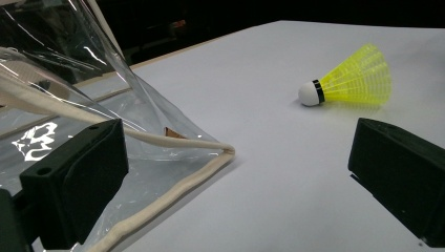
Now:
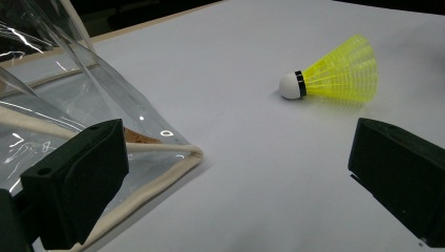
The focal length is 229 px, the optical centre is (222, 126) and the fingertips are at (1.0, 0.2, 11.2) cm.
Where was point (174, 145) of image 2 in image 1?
[210, 142]
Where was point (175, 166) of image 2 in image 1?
[211, 162]
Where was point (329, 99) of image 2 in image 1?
[346, 104]
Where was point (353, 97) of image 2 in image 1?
[369, 99]
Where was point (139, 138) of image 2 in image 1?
[179, 136]
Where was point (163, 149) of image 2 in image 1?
[200, 145]
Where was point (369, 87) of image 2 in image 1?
[384, 88]
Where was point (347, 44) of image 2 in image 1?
[358, 52]
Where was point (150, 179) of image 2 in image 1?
[190, 172]
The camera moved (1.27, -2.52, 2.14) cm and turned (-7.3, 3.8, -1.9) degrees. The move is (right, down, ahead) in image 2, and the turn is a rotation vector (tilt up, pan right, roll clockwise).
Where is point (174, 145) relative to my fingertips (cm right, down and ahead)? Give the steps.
Match in image 1: (210, 142)
Lens distortion: small
Corrected for the turn = (210, 142) rotated by (7.3, -3.8, 1.9) degrees = (195, 112)
Shift in y = 112 - 145 = -33 px
Pixels from centre = 112 - 126 = -14 px
Depth = (focal length × move down - pixels from centre × move ahead) / shift = (229 × (-2.52) - (-14) × 2.14) / (-33) = (-577.08 - (-29.96)) / (-33) = -547.12 / (-33) = 16.6 cm
Right of the camera = (x - centre x) × depth / focal length = (174 - 222) × 16.6 / 229 = -3.5 cm
Down from the camera = (y - centre y) × depth / focal length = (145 - 126) × 16.6 / 229 = 1.4 cm
Offset = (right, down, depth) - fingertips = (-3.5, 1.4, 16.6) - (1.0, 0.2, 11.2) = (-4.5, 1.2, 5.4) cm
Between the fingers? no
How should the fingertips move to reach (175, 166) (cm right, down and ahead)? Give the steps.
Match in image 1: (211, 162)
Lens distortion: small
Corrected for the turn = (211, 162) rotated by (7.3, -3.8, 1.9) degrees = (195, 132)
Shift in y = 132 - 166 = -34 px
Pixels from centre = 132 - 126 = 6 px
Depth = (focal length × move down - pixels from centre × move ahead) / shift = (229 × (-2.52) - 6 × 2.14) / (-34) = (-577.08 - 12.84) / (-34) = -589.92 / (-34) = 17.4 cm
Right of the camera = (x - centre x) × depth / focal length = (175 - 222) × 17.4 / 229 = -3.6 cm
Down from the camera = (y - centre y) × depth / focal length = (166 - 126) × 17.4 / 229 = 3.0 cm
Offset = (right, down, depth) - fingertips = (-3.6, 3.0, 17.4) - (1.0, 0.2, 11.2) = (-4.6, 2.8, 6.2) cm
Between the fingers? no
